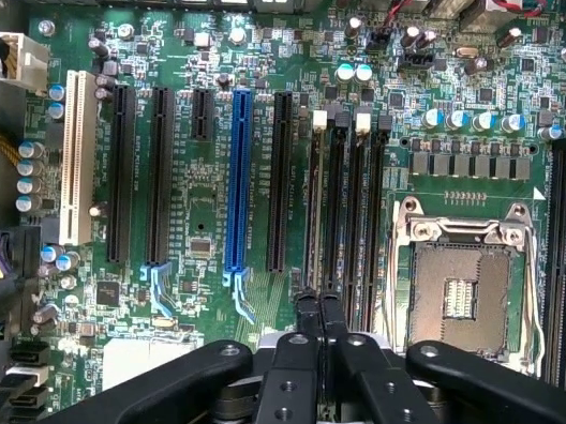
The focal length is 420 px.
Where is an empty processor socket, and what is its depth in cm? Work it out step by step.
Position in the image: (461, 291)
Edges: (413, 295), (508, 301)
Size in the image = √((508 − 413)² + (301 − 295)²) = 95 px
True size ≈ 4.9 cm
Distance = focal length × true size ÷ size in the image = 420 × 4.9 ÷ 95 = 21.7 cm
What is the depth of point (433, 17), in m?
0.212
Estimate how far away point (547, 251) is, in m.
0.215
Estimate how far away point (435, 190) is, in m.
0.215
